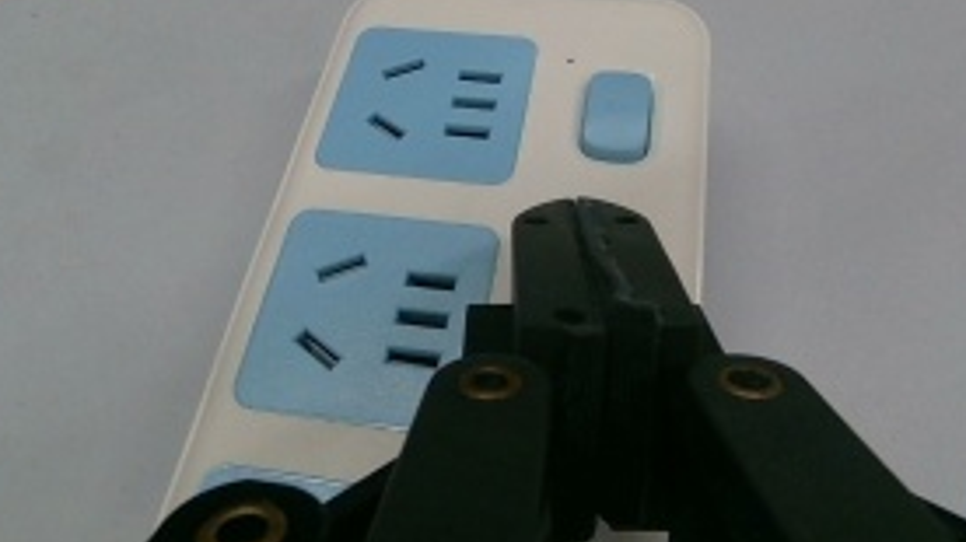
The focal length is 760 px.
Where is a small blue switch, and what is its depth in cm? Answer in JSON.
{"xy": [614, 120], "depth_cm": 12.7}
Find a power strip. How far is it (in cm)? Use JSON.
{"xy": [425, 127], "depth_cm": 13.0}
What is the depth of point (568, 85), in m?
0.13
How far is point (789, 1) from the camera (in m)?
0.18
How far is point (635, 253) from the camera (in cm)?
9.0
